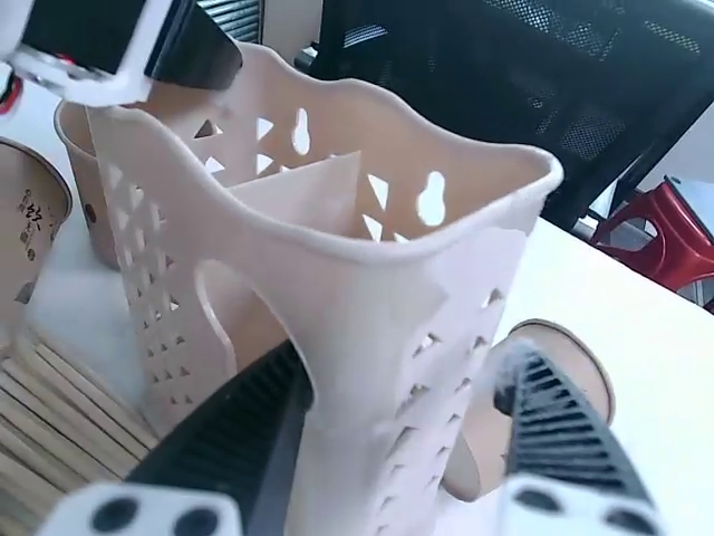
**Question:** distance from camera to the point at 471,29?
A) 63.1 cm B) 40.5 cm C) 26.0 cm D) 16.7 cm
**Answer:** A) 63.1 cm

**Question:** Determine the distance from the point at 461,503 to the point at 638,21.
A) 76.2 cm B) 38.4 cm C) 54.1 cm
**Answer:** C) 54.1 cm

**Question:** What is the direct line distance between the point at 281,409 and the point at 606,28?
A) 62.1 cm B) 112.1 cm C) 34.4 cm D) 202.4 cm
**Answer:** A) 62.1 cm

**Question:** What's farther from the viewpoint: the point at 461,503 or the point at 281,409?
A) the point at 461,503 B) the point at 281,409
**Answer:** A) the point at 461,503

**Question:** Which sits further from the lens, the point at 606,28 or the point at 610,482?
A) the point at 610,482 B) the point at 606,28
**Answer:** B) the point at 606,28

**Question:** Does the point at 638,21 or the point at 394,73 sit farther from the camera?
A) the point at 394,73 B) the point at 638,21
**Answer:** A) the point at 394,73

**Question:** Tell me the distance between the point at 471,29 and the point at 394,73.
A) 12.6 cm B) 7.9 cm C) 32.5 cm D) 20.3 cm
**Answer:** A) 12.6 cm

